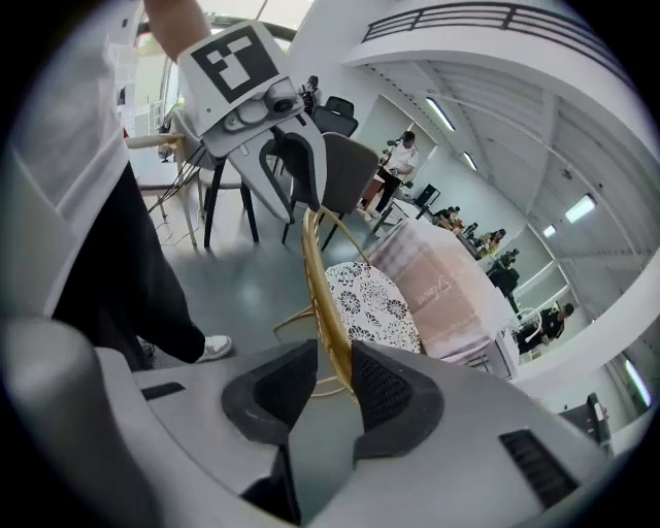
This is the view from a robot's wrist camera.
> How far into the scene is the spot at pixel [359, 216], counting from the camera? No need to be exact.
around 205 centimetres
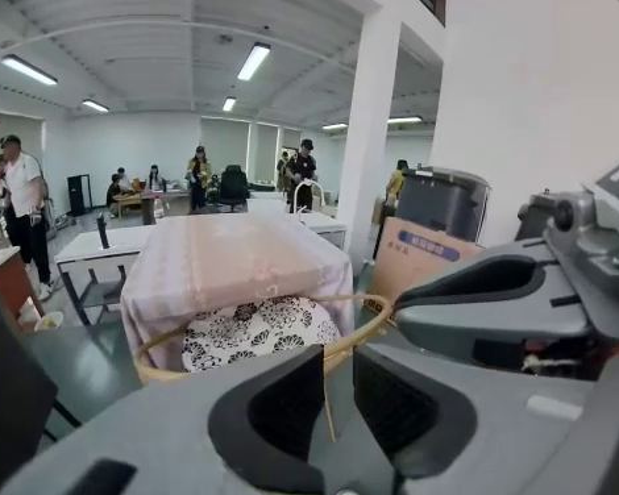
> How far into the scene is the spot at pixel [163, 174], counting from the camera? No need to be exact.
around 448 centimetres
